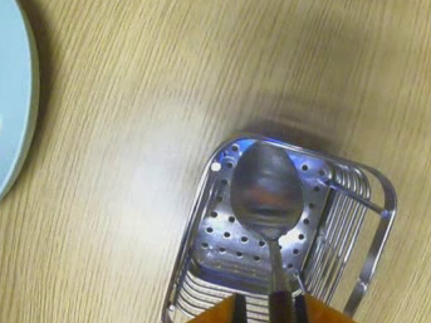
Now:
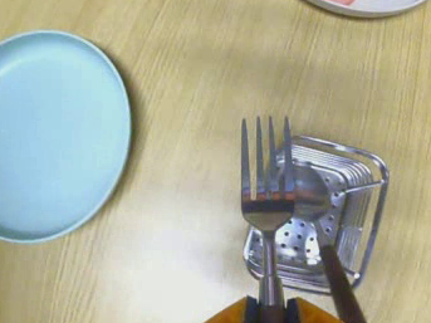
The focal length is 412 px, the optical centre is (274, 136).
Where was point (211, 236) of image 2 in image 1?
[146, 234]
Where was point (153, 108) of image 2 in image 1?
[73, 52]
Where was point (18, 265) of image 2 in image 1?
out of view
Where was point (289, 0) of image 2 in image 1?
out of view
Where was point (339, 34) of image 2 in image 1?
out of view
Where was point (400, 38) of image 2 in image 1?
out of view
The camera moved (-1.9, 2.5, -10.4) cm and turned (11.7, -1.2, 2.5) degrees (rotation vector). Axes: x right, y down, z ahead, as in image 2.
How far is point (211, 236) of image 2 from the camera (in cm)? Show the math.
Same point in image 1: (146, 234)
Lens distortion: too large to triangulate
Depth ≈ 32.5 cm
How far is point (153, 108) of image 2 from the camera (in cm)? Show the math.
Same point in image 1: (73, 52)
Lens distortion: too large to triangulate
Depth ≈ 34.8 cm
